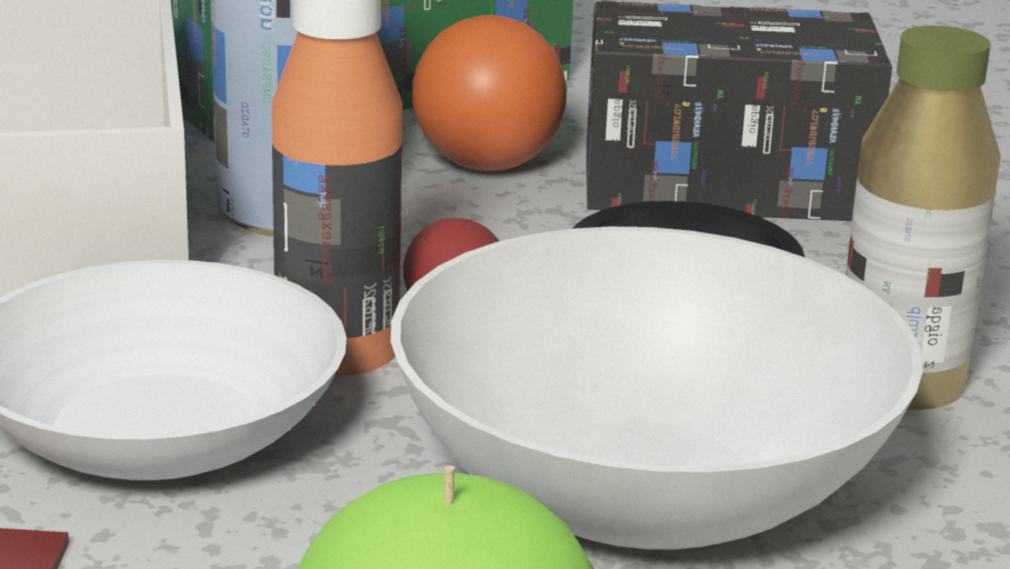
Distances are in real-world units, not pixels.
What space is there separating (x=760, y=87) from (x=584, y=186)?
0.095m

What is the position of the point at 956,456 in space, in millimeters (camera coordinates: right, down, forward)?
(154, 59, 691)

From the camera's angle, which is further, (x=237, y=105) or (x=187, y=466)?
(x=237, y=105)

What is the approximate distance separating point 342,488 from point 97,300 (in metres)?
0.126

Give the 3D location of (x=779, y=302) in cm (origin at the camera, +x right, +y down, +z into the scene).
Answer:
(9.5, 0.6, 70.4)

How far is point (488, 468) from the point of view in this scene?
0.600 metres

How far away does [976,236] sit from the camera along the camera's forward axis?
69.7 cm

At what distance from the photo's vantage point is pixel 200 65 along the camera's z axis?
0.918 metres

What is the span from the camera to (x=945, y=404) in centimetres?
72.3

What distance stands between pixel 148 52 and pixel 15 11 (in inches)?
2.34

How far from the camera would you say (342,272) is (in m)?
0.710

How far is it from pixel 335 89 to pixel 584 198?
0.218 metres

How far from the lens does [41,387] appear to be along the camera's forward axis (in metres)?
0.693

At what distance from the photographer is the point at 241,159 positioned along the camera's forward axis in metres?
0.821

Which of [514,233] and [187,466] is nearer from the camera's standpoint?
[187,466]

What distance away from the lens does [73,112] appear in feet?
2.958

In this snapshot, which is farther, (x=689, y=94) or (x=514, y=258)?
(x=689, y=94)
